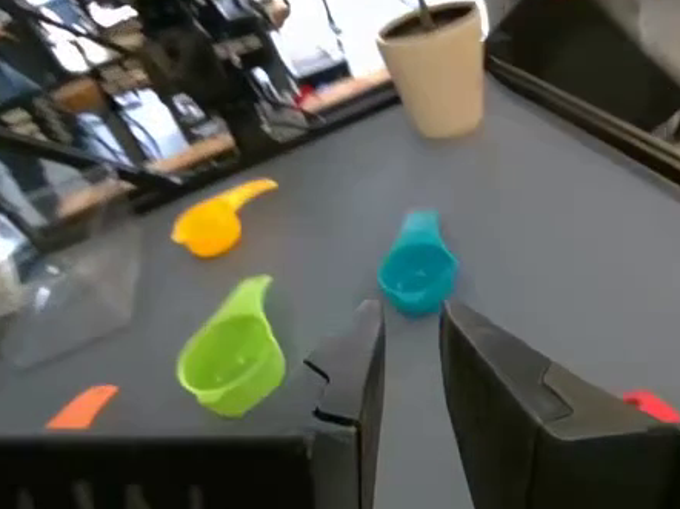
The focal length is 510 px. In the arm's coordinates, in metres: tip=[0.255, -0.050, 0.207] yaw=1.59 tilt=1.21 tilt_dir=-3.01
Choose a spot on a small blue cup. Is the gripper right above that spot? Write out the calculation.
Small blue cup: at (419, 268)
Where the gripper would land: below the image
Error right in the image ≈ -0.029 m
Error up in the image ≈ 0.201 m
Image right, in the arm's axes = (cos(yaw), sin(yaw)) = (cos(1.59), sin(1.59)) = (-0.019, 1.000)
Image up, in the arm's axes = (-sin(yaw), cos(yaw)) = (-1.000, -0.019)
Move = error right * image right + error up * image up = -0.029 * (-0.019, 1.000) + 0.201 * (-1.000, -0.019) = (-0.200, -0.033) m
New position = tip + move = (0.255, -0.050) + (-0.200, -0.033) = (0.055, -0.083) m
Distance to move = sqrt((-0.200)^2 + (-0.033)^2) = 0.203 m
Lined up (within 0.02 m)? 0.203 >= 0.02, so no
